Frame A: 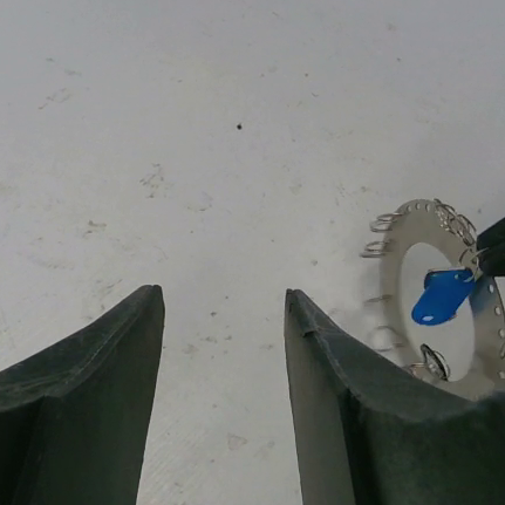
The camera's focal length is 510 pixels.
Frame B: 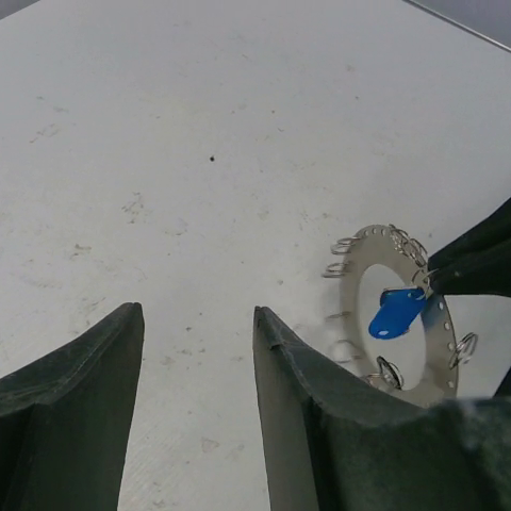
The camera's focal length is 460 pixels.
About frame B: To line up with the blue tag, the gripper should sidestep right.
